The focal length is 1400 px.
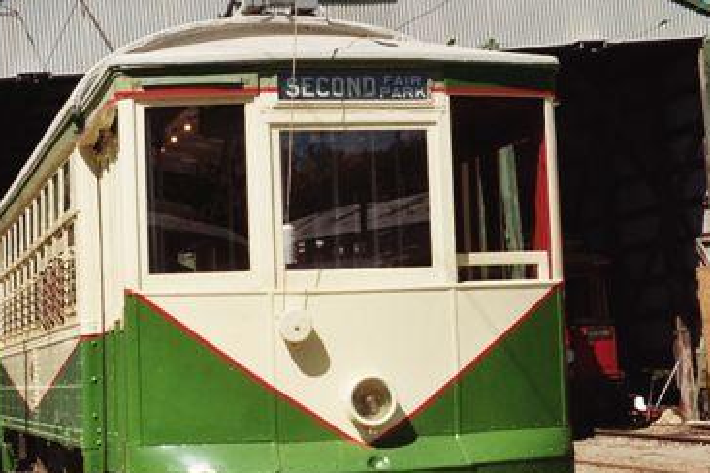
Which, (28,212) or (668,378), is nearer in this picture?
(28,212)

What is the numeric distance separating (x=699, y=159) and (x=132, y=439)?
1772 cm

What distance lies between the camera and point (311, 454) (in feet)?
23.3

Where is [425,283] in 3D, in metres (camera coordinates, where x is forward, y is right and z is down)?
(7.40, 0.37, 0.25)

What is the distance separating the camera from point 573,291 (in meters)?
24.0

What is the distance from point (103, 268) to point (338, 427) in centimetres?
174

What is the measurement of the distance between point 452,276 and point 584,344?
16297 mm

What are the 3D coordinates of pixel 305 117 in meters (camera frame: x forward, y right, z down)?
(7.36, -0.26, -0.63)

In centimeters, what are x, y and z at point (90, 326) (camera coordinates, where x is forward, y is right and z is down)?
(829, -156, 53)

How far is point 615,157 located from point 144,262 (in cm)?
2000

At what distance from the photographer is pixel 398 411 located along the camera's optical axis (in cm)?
721

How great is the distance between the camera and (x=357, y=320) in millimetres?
7263

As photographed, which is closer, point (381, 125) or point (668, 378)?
point (381, 125)

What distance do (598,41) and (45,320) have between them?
1229 centimetres

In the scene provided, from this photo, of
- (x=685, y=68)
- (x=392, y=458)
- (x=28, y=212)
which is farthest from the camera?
(x=685, y=68)

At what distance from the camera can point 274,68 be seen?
24.1 feet

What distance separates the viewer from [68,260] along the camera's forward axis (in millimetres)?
9007

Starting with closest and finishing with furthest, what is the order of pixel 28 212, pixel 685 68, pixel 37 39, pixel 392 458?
pixel 392 458 < pixel 28 212 < pixel 37 39 < pixel 685 68

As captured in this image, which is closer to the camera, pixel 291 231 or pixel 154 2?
pixel 291 231

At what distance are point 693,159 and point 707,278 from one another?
222 cm

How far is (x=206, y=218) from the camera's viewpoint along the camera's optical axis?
7341mm

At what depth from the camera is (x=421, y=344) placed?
734 centimetres

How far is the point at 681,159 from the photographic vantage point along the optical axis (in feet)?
78.4
